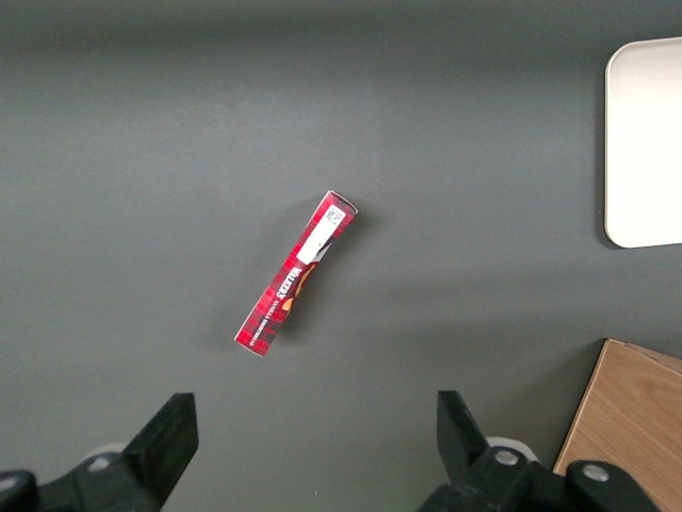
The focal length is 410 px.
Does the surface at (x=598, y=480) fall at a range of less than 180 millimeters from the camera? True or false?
true
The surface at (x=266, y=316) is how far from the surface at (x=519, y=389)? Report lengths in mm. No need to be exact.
Around 379 millimeters.
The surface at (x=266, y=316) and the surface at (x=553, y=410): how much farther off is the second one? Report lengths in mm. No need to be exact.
99 millimeters, approximately.
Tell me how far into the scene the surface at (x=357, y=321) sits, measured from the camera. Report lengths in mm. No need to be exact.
The camera is 573 millimeters from the surface at (x=357, y=321).
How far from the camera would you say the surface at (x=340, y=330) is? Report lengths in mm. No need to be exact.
Looks like 575 millimeters.
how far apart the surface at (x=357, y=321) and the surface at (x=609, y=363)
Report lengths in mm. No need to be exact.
The distance is about 344 millimeters.
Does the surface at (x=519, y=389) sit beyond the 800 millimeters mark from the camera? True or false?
false
